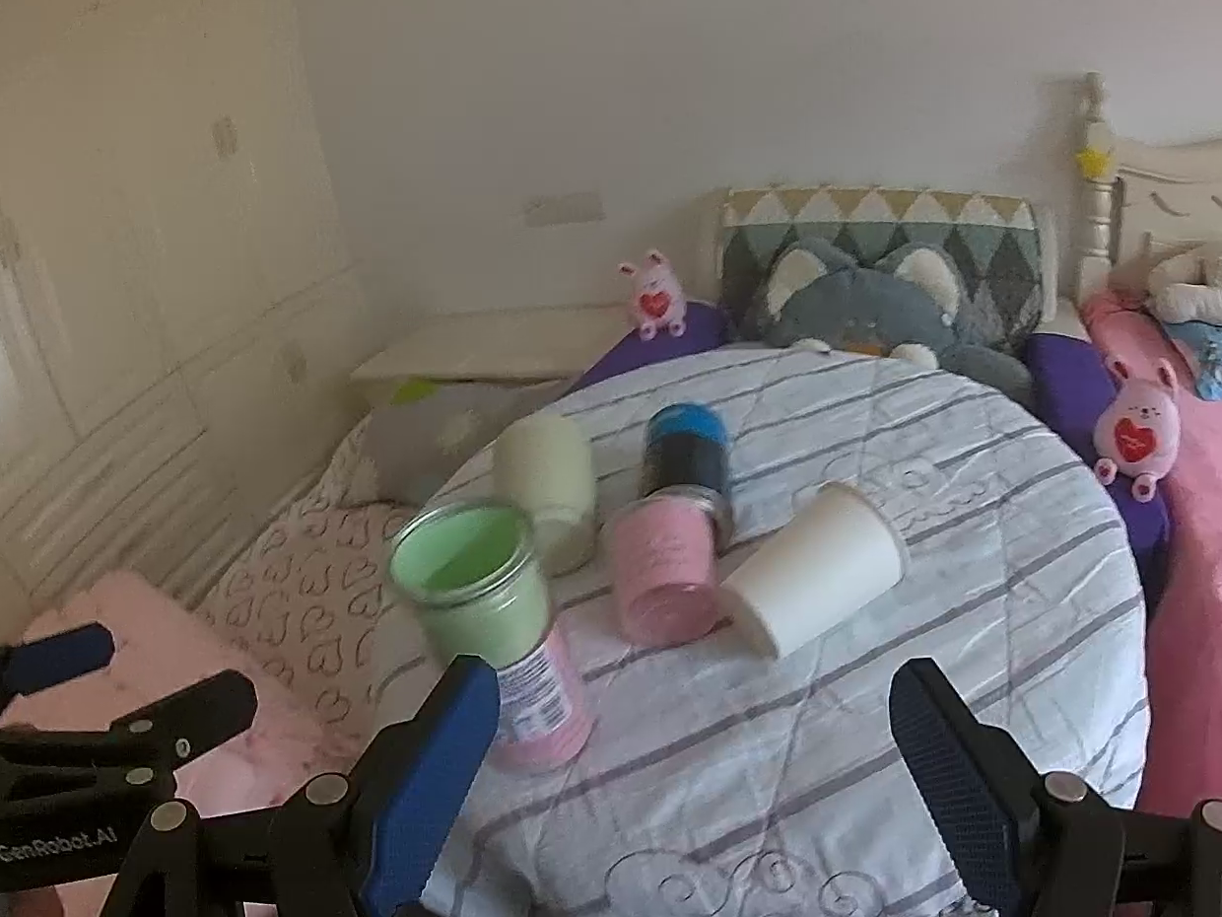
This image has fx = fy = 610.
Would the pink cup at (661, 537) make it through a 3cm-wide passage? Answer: No.
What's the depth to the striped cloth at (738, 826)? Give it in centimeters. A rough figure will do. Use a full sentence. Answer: Along the camera's viewing axis, the striped cloth at (738, 826) is 25cm out.
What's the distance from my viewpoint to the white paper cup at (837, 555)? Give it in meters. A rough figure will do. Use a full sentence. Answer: The camera is separated from the white paper cup at (837, 555) by 0.31m.
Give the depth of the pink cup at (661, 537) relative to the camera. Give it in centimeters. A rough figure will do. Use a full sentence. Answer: The pink cup at (661, 537) is at a depth of 34cm.
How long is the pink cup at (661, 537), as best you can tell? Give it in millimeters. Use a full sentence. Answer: Lengthwise, the pink cup at (661, 537) comes in at around 89mm.
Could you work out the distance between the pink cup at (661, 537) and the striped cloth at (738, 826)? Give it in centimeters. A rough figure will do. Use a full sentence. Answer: The striped cloth at (738, 826) lies at a distance from the pink cup at (661, 537) of about 16cm.
